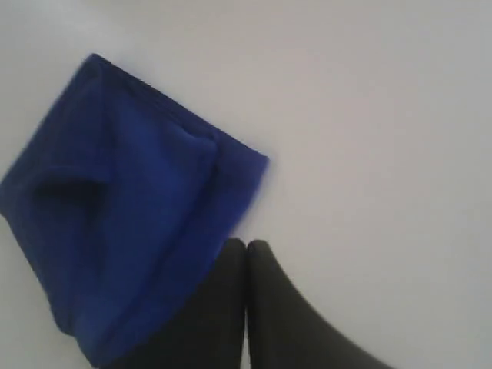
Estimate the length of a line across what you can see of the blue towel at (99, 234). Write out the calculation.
True size ≈ 18.1 cm
Edge pixels: (52, 312), (179, 105)
Size in the image = sqrt((179 - 52)^2 + (312 - 105)^2) = 243 px
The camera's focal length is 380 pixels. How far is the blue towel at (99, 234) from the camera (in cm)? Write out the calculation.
Distance from the camera = focal length * true size / size in the image = 380 * 18.1 / 243 = 28.3 cm
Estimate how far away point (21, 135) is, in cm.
34.4
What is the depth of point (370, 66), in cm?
25.4
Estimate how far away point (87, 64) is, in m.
0.326
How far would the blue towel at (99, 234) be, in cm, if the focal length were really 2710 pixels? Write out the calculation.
Distance from the camera = focal length * true size / size in the image = 2710 * 18.1 / 243 = 201.9 cm
